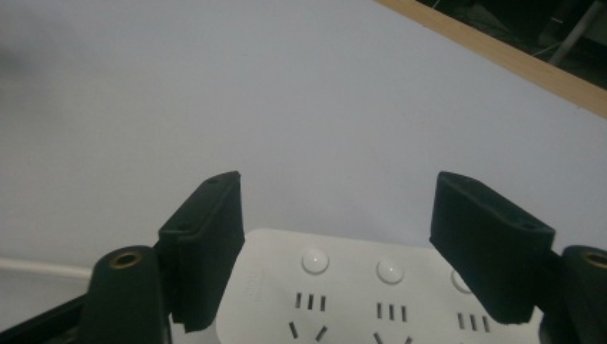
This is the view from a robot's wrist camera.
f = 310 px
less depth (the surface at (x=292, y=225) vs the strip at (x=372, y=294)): the strip at (x=372, y=294)
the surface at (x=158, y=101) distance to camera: 295 millimeters
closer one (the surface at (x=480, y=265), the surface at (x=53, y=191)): the surface at (x=480, y=265)
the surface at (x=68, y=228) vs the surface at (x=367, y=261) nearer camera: the surface at (x=367, y=261)
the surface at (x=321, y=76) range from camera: 334 millimeters
